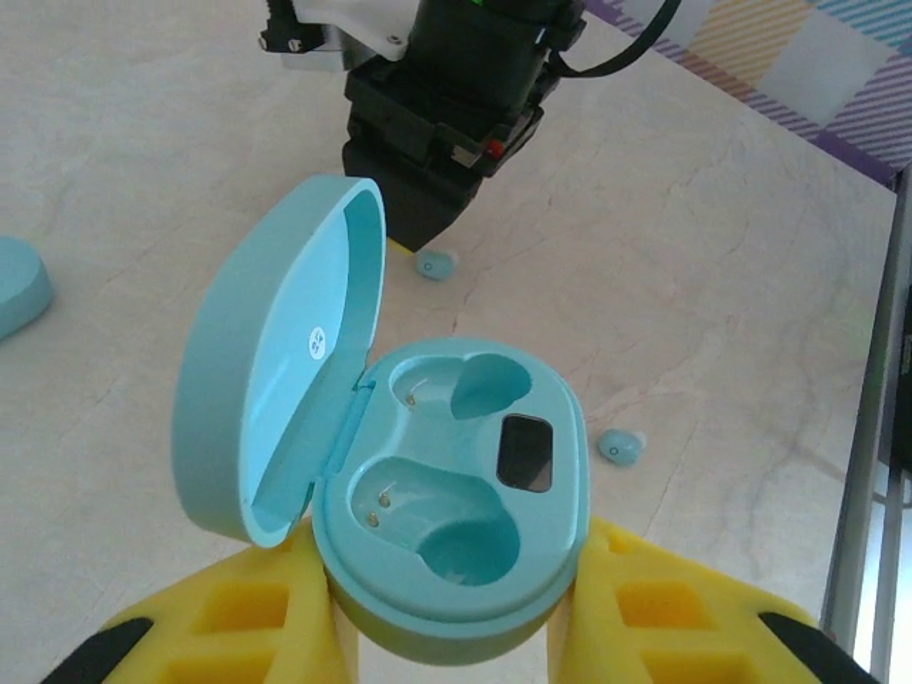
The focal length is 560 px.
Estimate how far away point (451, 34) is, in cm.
21.3
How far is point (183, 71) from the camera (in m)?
0.379
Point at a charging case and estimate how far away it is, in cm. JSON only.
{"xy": [435, 462], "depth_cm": 8.5}
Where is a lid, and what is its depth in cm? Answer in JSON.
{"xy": [232, 455], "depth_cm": 5.7}
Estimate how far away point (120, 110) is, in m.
0.344
